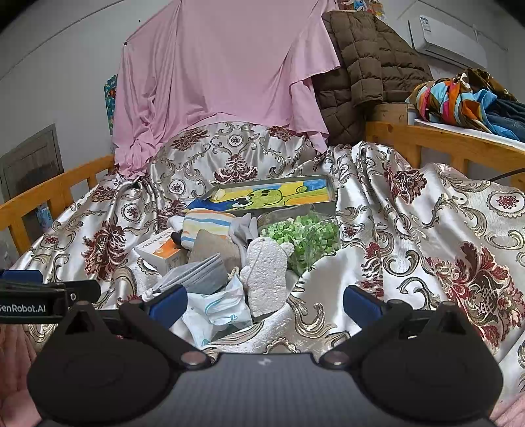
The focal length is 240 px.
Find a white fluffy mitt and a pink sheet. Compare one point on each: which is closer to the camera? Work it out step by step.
White fluffy mitt: at (263, 273), depth ≈ 28.8 cm
Pink sheet: at (205, 61), depth ≈ 102.5 cm
Compare the depths: 28.8 < 102.5
Answer: white fluffy mitt
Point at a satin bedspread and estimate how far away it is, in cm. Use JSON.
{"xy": [429, 235], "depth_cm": 34.2}
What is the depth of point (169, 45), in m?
0.976
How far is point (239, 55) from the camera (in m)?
1.040
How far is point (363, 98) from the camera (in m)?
0.709
